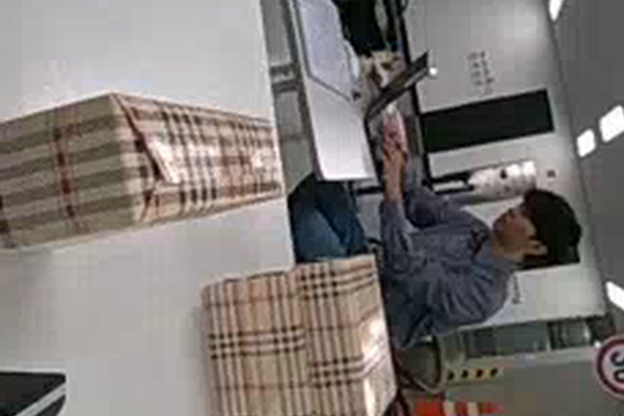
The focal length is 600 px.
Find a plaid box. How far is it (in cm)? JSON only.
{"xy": [116, 162], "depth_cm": 13.1}
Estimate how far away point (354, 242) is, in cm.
192.6
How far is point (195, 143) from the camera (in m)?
0.162
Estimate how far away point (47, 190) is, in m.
0.133
